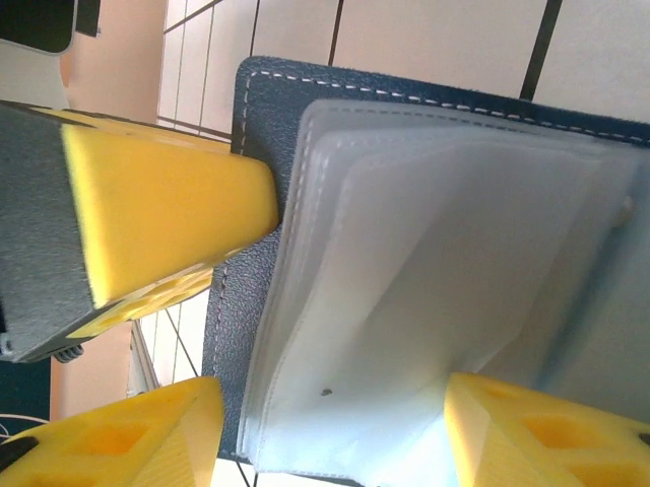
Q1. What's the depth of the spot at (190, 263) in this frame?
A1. The depth is 79 mm.

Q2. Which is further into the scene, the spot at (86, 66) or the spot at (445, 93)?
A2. Looks like the spot at (86, 66).

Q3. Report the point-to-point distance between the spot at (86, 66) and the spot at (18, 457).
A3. ~570 mm

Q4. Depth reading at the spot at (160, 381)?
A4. Approximately 465 mm.

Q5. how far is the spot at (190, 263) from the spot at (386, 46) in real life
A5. Straight line: 113 mm.

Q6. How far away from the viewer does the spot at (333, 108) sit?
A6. Depth: 75 mm.

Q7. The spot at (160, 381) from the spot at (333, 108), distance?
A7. Around 471 mm, point to point.

